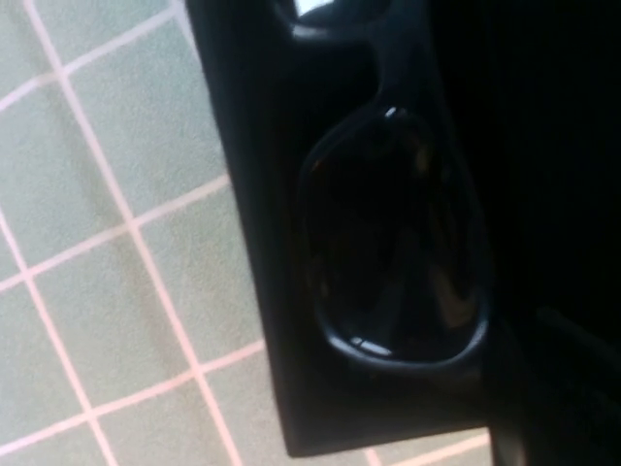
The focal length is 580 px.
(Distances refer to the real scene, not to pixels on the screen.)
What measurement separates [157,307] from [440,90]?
0.102m

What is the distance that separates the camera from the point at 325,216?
0.128 m

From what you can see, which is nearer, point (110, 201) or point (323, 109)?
point (323, 109)

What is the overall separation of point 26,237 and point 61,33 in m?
0.061

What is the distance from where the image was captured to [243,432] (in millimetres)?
174

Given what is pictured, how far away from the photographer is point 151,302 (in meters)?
0.174

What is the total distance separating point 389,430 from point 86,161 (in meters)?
0.113

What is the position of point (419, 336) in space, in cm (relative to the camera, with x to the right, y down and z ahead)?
(2.6, 2.1, 12.7)

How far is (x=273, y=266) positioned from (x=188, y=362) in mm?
58

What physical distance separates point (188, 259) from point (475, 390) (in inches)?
3.43

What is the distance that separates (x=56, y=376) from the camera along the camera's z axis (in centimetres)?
18.2

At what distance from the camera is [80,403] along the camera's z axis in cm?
18.2

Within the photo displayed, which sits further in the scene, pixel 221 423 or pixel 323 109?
pixel 221 423

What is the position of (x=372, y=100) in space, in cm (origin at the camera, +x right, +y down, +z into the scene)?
(1.5, -2.9, 12.4)

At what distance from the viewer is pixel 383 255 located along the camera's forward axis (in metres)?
0.127

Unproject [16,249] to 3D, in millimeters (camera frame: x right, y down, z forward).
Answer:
(-87, 3, 180)

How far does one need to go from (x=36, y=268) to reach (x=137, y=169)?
1.78 inches

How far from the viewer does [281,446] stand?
0.172 metres

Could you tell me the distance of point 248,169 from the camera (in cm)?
13.1

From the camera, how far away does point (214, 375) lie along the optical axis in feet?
0.568

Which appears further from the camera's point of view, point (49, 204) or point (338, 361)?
point (49, 204)
